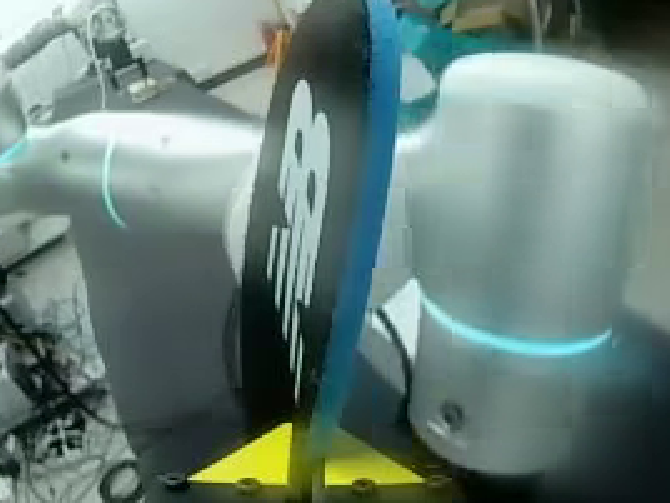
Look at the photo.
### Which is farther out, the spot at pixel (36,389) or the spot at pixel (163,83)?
The spot at pixel (163,83)

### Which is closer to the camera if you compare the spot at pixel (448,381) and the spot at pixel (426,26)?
The spot at pixel (448,381)

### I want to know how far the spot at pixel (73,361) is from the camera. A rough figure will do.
2.1 meters

